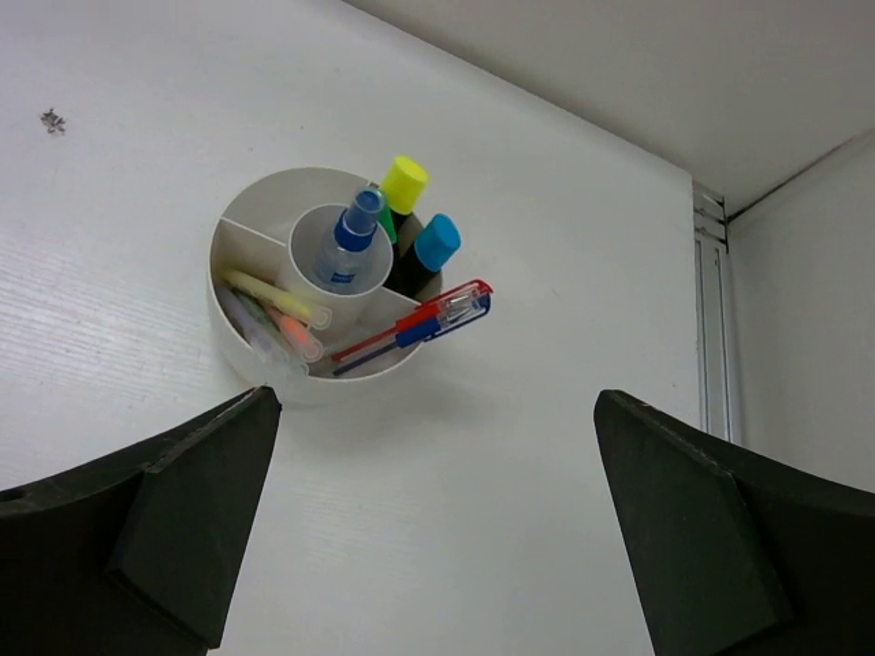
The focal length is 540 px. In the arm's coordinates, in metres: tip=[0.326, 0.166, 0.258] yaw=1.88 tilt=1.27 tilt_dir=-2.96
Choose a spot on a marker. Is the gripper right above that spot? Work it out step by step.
Marker: at (435, 245)
Spot straight below the gripper: (300, 488)
Offset right in the picture ≈ 0.053 m
Offset up in the picture ≈ 0.136 m
Picture right, in the arm's axes = (cos(yaw), sin(yaw)) = (cos(1.88), sin(1.88)) = (-0.304, 0.953)
Picture up, in the arm's axes = (-sin(yaw), cos(yaw)) = (-0.953, -0.304)
Move = offset right * picture right + offset up * picture up = 0.053 * (-0.304, 0.953) + 0.136 * (-0.953, -0.304) = (-0.146, 0.009) m
New position = tip + move = (0.326, 0.166) + (-0.146, 0.009) = (0.180, 0.175) m
Length of the move = sqrt((-0.146)^2 + 0.009^2) = 0.146 m
Lined up (within 0.02 m)? 0.146 >= 0.02, so no
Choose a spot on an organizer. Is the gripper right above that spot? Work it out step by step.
Organizer: at (256, 226)
Spot straight below the gripper: (300, 488)
Offset right in the picture ≈ -0.054 m
Offset up in the picture ≈ 0.156 m
Picture right, in the arm's axes = (cos(yaw), sin(yaw)) = (cos(1.88), sin(1.88)) = (-0.304, 0.953)
Picture up, in the arm's axes = (-sin(yaw), cos(yaw)) = (-0.953, -0.304)
Move = offset right * picture right + offset up * picture up = -0.054 * (-0.304, 0.953) + 0.156 * (-0.953, -0.304) = (-0.132, -0.099) m
New position = tip + move = (0.326, 0.166) + (-0.132, -0.099) = (0.194, 0.067) m
Length of the move = sqrt((-0.132)^2 + (-0.099)^2) = 0.165 m
Lined up (within 0.02 m)? 0.165 >= 0.02, so no
